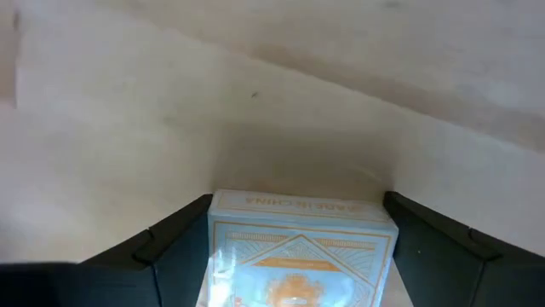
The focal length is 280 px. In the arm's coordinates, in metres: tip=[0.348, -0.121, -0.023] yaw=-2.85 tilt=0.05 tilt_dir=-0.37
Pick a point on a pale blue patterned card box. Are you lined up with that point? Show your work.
Pale blue patterned card box: pixel (301, 248)
Where the gripper would land: (300, 204)
Offset right in the picture ~ -0.001 m
Offset up in the picture ~ -0.002 m
Picture right, in the arm's axes = (cos(yaw), sin(yaw)) = (cos(-2.85), sin(-2.85)) = (-0.958, -0.287)
Picture up, in the arm's axes = (-sin(yaw), cos(yaw)) = (0.287, -0.958)
Move = offset right * picture right + offset up * picture up = -0.001 * (-0.958, -0.287) + (-0.002) * (0.287, -0.958) = (0.000, 0.002) m
New position = tip + move = (0.348, -0.121) + (0.000, 0.002) = (0.348, -0.119) m
Distance to move = sqrt(0.000**2 + 0.002**2) = 0.002 m
Lined up (within 0.02 m)? 0.002 < 0.02, so yes
